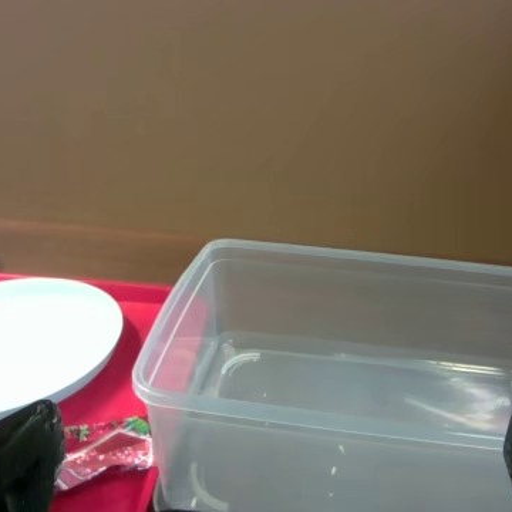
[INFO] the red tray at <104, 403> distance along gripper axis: 19.0 cm
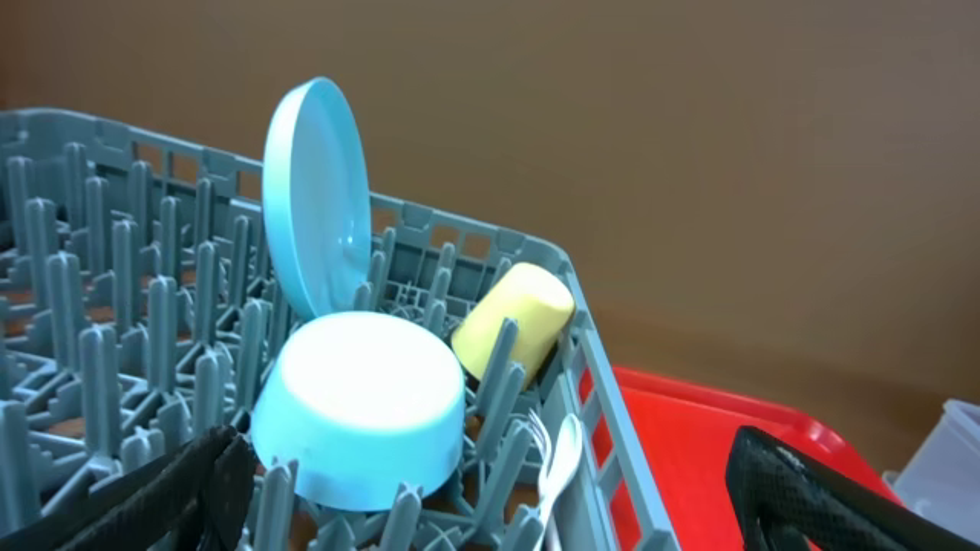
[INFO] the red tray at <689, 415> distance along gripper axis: 29.6 cm
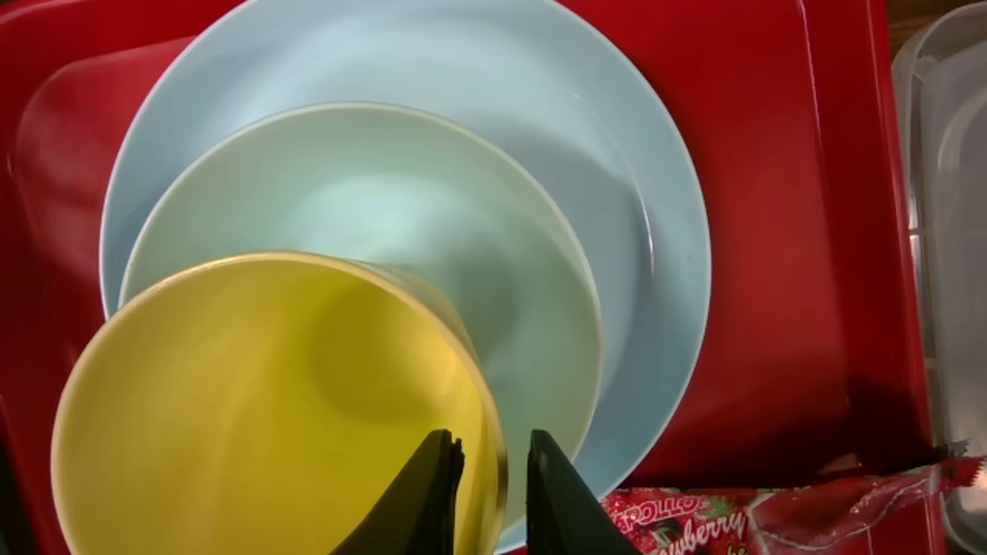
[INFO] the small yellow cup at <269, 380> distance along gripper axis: 3.7 cm
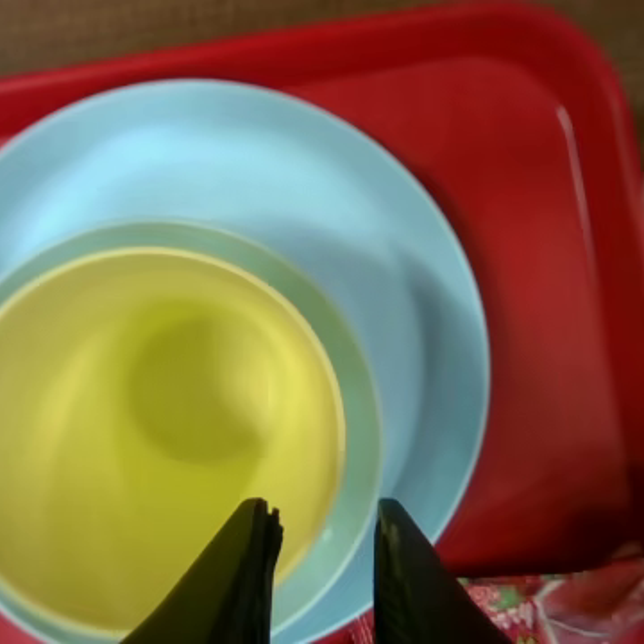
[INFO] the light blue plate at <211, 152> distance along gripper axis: 12.9 cm
